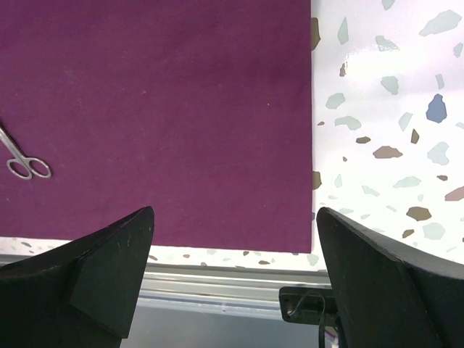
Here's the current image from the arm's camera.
**How far is the scissors from where the picture was taken in centimetres? Just the number.**
30.3

**Is the target, the scissors, left or right of where the fingers are?**
left

